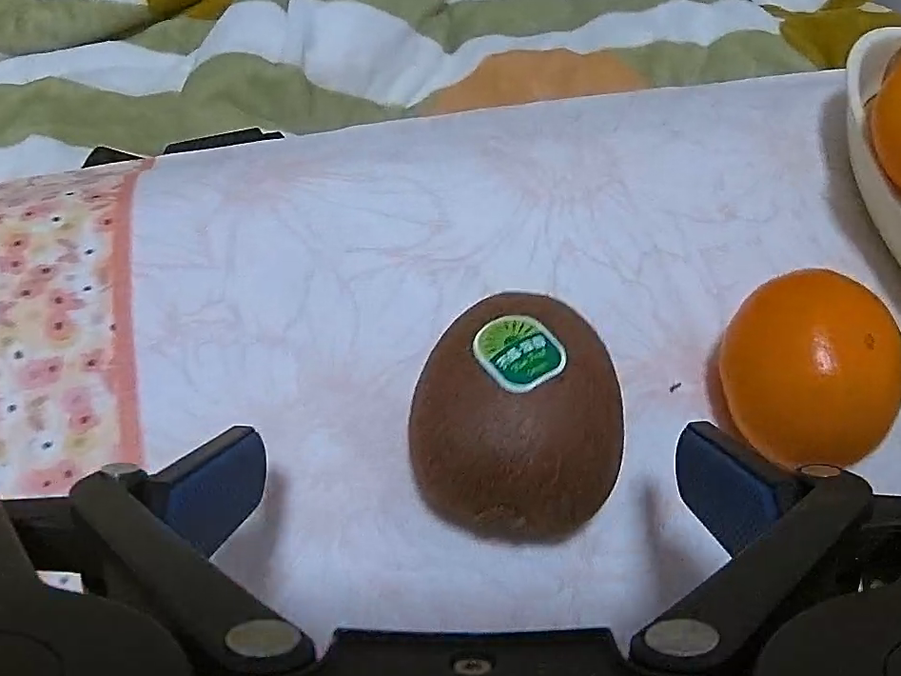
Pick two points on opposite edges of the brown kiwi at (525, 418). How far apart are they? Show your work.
Physical size ≈ 5.1 cm
Endpoints: (409, 418), (623, 418)
Apparent size = 623 - 409 = 214 px
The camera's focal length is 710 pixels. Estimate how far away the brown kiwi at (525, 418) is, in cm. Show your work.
Distance from the camera = focal length × physical size / apparent size = 710 × 5.1 / 214 = 16.9 cm
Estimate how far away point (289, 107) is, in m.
0.44
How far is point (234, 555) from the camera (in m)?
0.16
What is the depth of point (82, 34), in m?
0.49
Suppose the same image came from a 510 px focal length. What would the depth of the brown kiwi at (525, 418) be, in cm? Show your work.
Distance from the camera = focal length × physical size / apparent size = 510 × 5.1 / 214 = 12.2 cm
